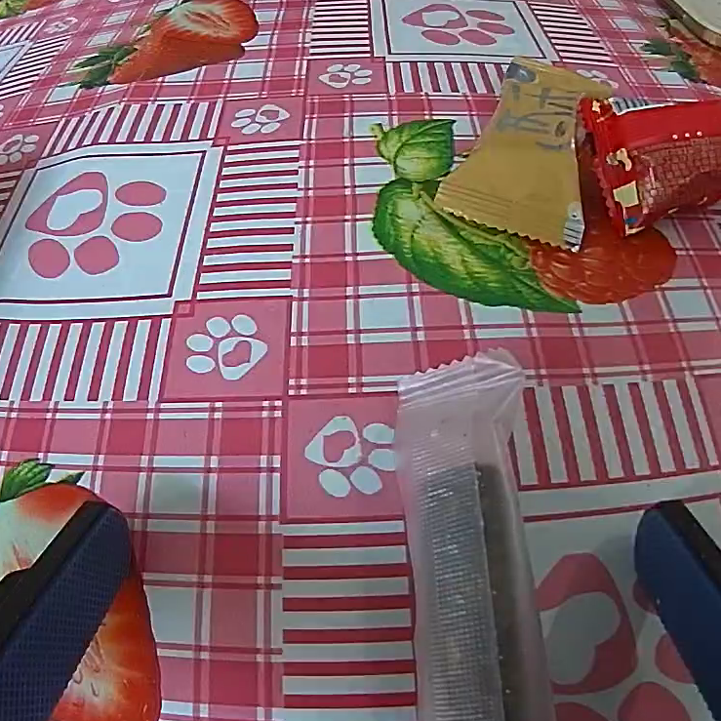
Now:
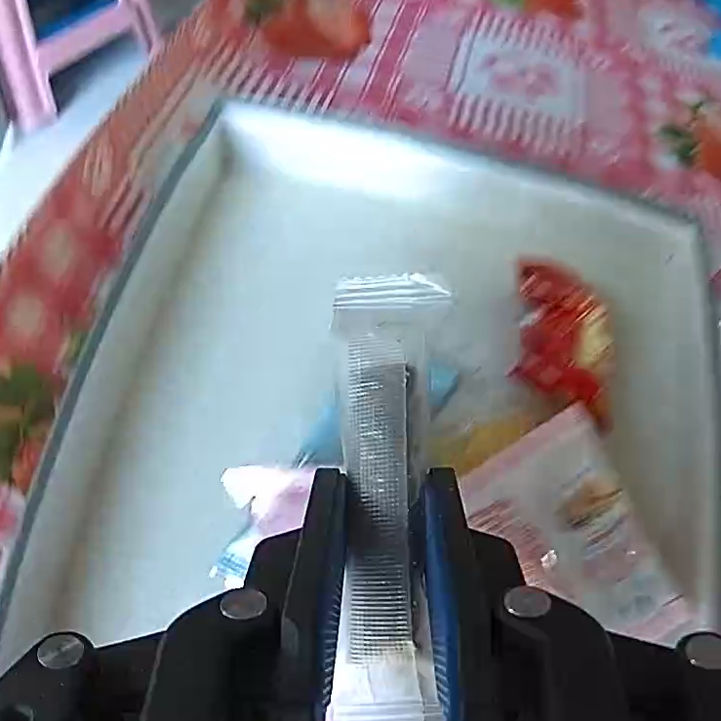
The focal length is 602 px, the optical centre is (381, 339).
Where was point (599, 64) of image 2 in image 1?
[59, 28]
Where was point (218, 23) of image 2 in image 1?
out of view
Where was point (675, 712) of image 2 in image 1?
on the gripper
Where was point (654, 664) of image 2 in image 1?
on the gripper
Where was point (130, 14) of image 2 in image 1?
out of view
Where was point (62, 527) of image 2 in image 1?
out of view
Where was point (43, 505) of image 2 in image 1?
out of view
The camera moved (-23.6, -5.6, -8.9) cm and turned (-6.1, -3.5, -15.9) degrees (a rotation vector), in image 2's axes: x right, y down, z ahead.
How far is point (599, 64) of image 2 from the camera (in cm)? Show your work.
In image 1: (59, 28)
Lens distortion: too large to triangulate
Depth by eye ≈ 33.0 cm
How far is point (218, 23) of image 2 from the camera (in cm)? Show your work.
In image 1: out of view, so can't triangulate
Depth by eye ≈ 25.3 cm
